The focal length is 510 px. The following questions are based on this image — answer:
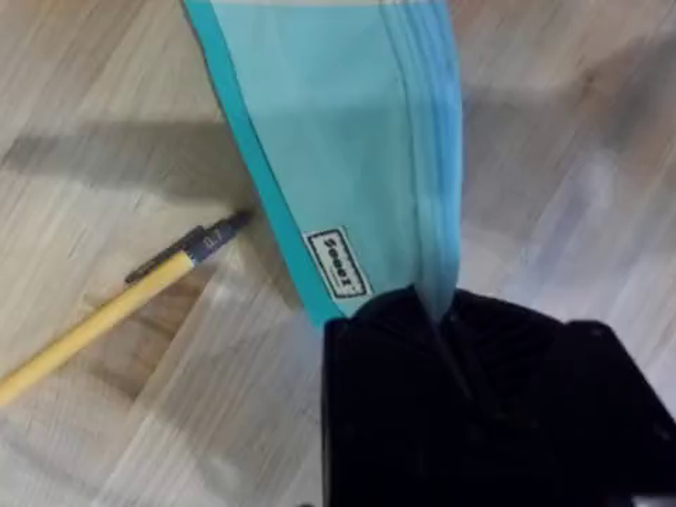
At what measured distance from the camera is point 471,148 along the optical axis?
0.913 feet

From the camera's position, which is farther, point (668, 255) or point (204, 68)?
point (668, 255)

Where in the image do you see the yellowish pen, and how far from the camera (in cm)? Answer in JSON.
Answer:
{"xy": [111, 317], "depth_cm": 23.1}

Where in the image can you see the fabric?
[344,157]

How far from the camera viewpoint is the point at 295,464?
0.875 ft

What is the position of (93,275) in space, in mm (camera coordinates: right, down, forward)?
(-114, 10, 235)

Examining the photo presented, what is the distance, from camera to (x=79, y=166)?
9.04 inches

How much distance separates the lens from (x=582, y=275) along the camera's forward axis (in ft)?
0.990

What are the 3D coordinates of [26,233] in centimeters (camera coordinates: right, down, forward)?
(-14.2, -0.9, 22.6)

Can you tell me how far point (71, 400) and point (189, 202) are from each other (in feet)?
0.359

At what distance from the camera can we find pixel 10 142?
22.2 centimetres

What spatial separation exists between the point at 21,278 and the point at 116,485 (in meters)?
0.110

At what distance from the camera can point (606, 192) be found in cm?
30.1

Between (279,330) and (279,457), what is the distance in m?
0.067

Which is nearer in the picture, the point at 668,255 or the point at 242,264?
the point at 242,264

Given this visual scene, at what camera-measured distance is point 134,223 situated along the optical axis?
0.237 meters

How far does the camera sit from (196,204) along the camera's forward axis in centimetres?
24.4

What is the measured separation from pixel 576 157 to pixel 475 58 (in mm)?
81
